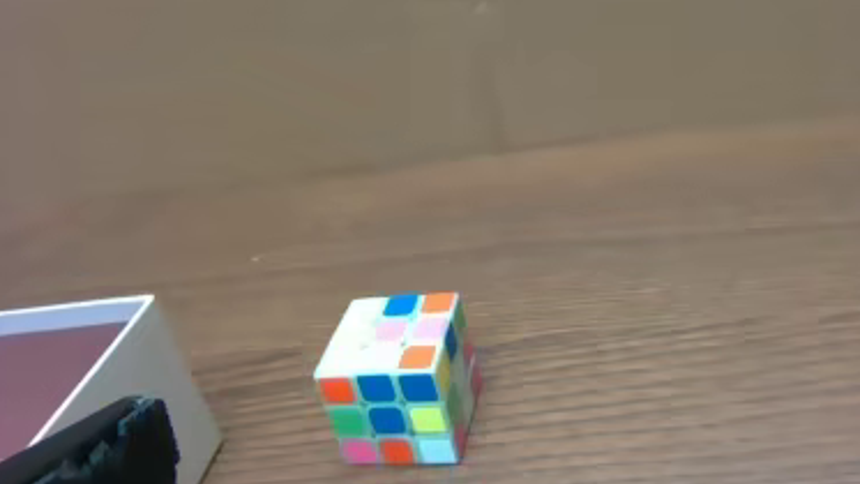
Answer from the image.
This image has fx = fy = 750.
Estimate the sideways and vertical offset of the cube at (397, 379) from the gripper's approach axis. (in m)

left 0.052 m / down 0.145 m

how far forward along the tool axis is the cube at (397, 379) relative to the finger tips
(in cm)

18.3 cm

